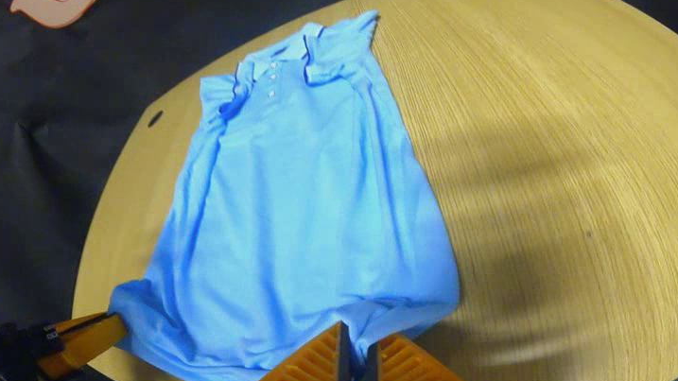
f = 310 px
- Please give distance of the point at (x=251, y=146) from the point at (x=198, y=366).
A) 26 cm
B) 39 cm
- A
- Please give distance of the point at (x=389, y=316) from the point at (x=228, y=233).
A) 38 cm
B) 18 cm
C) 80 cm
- B
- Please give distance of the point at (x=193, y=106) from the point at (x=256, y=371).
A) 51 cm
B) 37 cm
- A
